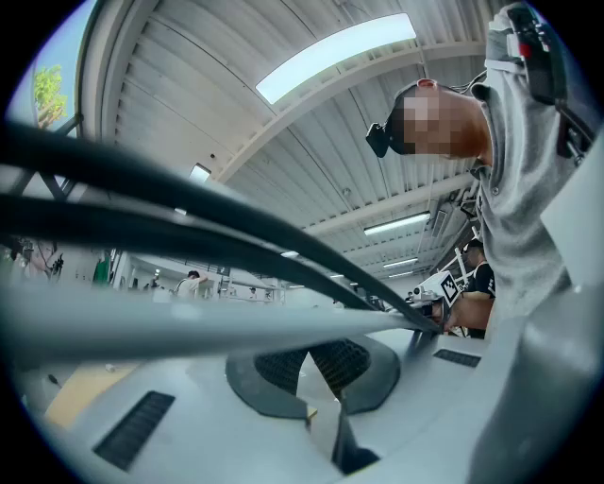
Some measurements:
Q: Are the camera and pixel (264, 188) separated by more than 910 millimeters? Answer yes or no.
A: yes
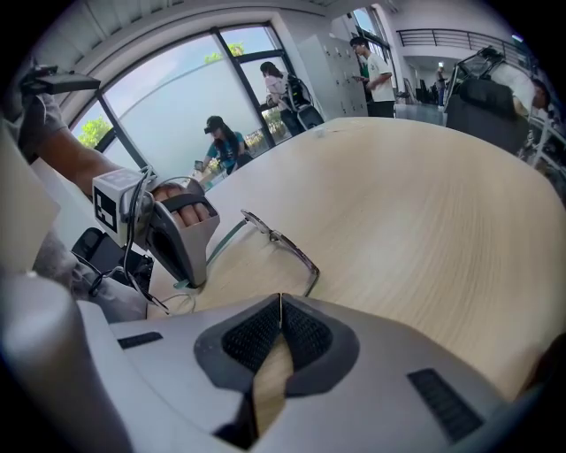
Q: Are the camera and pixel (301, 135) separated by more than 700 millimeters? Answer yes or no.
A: no
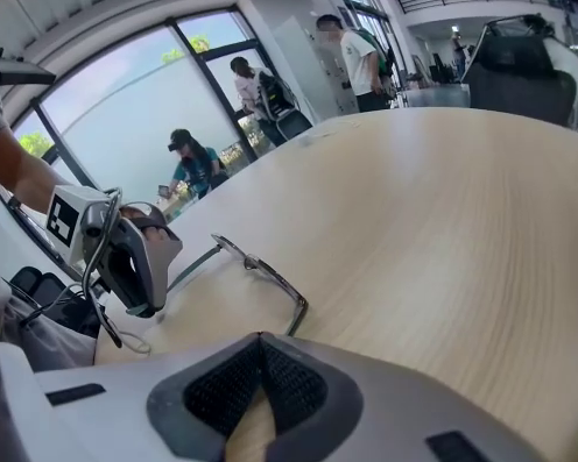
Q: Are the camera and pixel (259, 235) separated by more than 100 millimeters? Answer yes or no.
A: yes
